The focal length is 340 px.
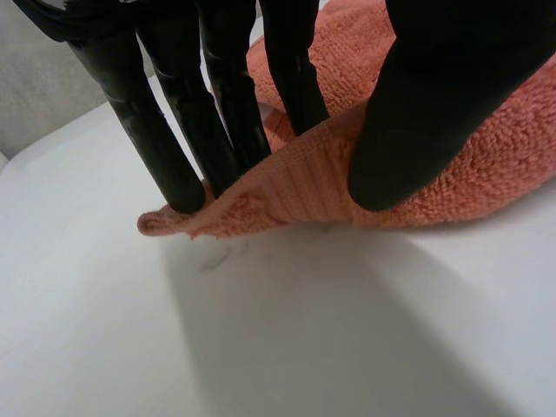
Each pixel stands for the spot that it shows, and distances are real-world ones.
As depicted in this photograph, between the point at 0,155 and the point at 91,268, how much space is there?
49.1cm

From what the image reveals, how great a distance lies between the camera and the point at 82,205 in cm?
30.3

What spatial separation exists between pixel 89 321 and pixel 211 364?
0.300ft

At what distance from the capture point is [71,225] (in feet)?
0.931

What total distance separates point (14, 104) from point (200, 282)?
587mm

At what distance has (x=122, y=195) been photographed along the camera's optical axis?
0.293 meters

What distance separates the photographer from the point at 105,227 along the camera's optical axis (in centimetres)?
26.8

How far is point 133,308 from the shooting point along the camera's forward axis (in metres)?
0.203

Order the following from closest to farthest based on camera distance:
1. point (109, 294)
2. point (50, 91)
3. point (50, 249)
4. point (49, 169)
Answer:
point (109, 294), point (50, 249), point (49, 169), point (50, 91)

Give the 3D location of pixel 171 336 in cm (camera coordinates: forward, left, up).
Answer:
(18.2, 5.7, -6.7)

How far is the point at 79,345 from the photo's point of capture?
195 millimetres

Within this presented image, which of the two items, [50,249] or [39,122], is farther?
[39,122]

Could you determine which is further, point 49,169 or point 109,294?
point 49,169

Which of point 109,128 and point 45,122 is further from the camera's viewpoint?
point 45,122

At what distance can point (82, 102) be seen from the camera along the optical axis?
23.85 inches

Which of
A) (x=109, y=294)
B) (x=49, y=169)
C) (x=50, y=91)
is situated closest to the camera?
(x=109, y=294)

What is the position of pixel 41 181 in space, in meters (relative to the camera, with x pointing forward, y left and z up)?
(0.396, 0.278, 0.036)

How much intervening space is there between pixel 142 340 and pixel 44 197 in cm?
24.6

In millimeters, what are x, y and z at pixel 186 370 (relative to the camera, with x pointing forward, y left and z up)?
(166, 45, -78)

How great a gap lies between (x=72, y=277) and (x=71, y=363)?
70mm

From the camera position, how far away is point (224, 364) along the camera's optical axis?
0.533 feet

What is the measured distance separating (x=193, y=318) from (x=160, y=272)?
0.154 feet

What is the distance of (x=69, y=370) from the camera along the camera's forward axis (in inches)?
7.27
